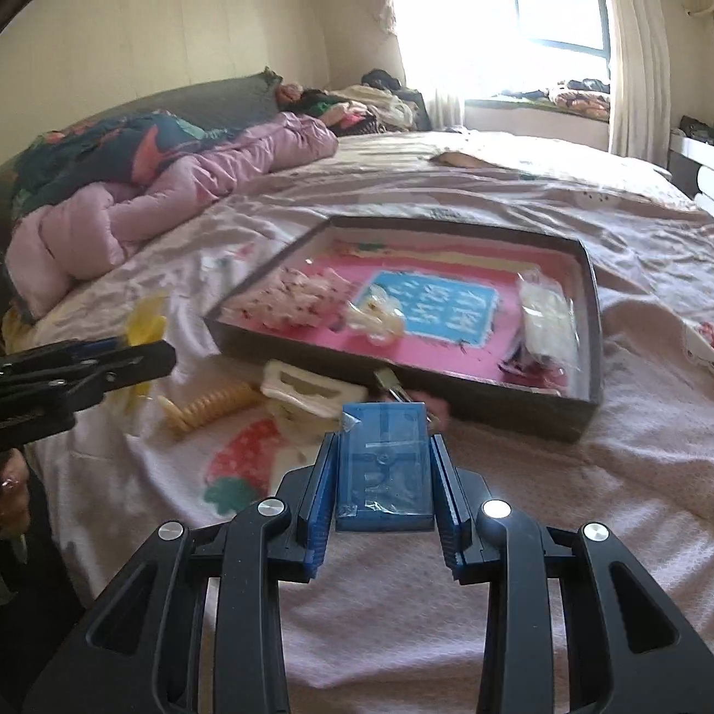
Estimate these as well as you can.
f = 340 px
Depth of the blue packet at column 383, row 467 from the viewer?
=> 9.7cm
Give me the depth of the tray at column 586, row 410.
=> 15.7cm
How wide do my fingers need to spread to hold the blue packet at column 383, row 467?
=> 2.7cm
